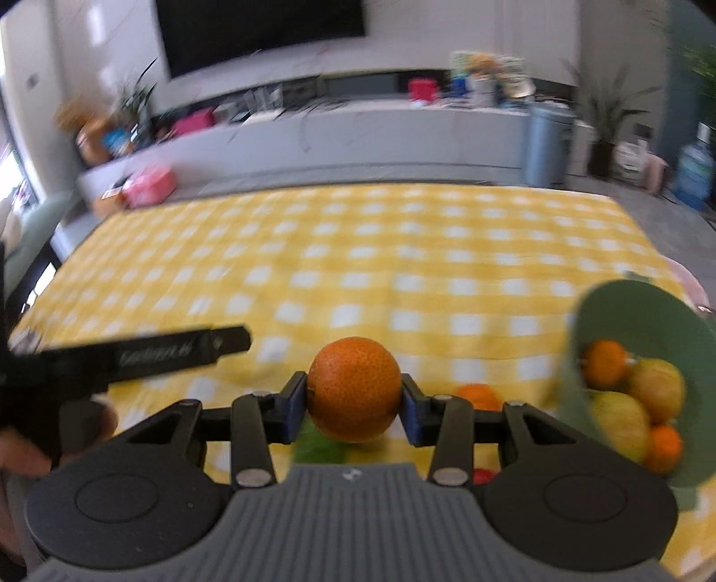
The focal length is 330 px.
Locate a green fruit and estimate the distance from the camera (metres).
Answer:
(318, 448), 0.215 metres

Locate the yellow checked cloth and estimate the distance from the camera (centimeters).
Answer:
(358,251), 42.9 centimeters

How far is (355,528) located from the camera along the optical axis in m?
0.043

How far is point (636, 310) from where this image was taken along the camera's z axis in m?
0.235

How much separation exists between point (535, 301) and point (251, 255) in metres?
0.367

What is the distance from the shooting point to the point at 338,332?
33.5cm

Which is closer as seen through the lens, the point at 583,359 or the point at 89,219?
the point at 583,359

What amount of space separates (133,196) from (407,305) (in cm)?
208.6

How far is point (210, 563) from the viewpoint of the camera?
0.108 feet

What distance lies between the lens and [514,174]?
1.501 meters

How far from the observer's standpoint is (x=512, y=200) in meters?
0.496

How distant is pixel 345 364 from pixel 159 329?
0.339 meters

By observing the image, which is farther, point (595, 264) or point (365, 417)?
point (595, 264)

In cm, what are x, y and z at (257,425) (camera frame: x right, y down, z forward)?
(-2.4, 3.2, 7.8)

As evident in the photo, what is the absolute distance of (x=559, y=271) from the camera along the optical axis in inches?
14.30

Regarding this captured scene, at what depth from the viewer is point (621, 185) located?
143.1cm

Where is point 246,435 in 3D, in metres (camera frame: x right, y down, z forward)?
(-0.025, 0.032, 0.073)

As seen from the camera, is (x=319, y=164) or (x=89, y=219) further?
(x=89, y=219)

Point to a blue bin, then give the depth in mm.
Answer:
(548, 148), 1237 mm

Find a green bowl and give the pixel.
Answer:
(645, 309)
